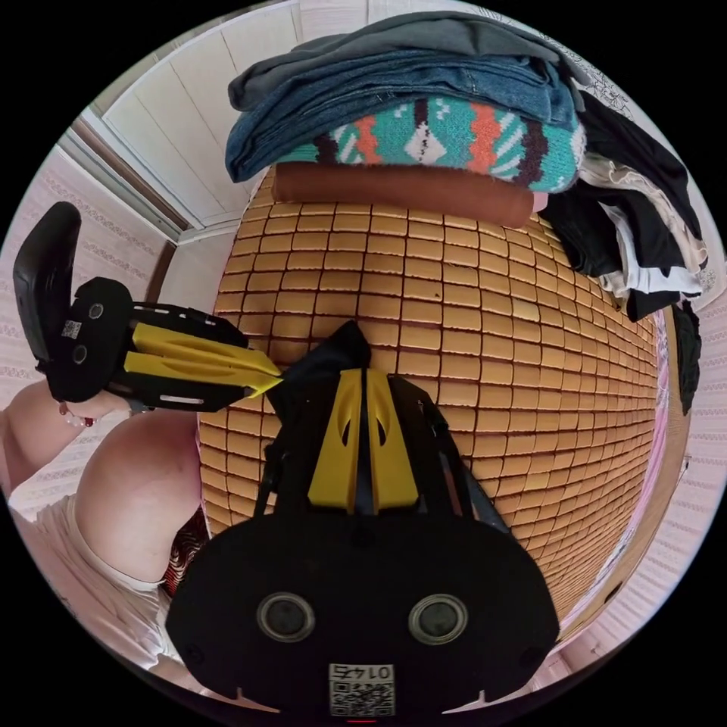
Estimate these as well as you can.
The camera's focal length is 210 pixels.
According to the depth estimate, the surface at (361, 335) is 15.0 cm from the camera.
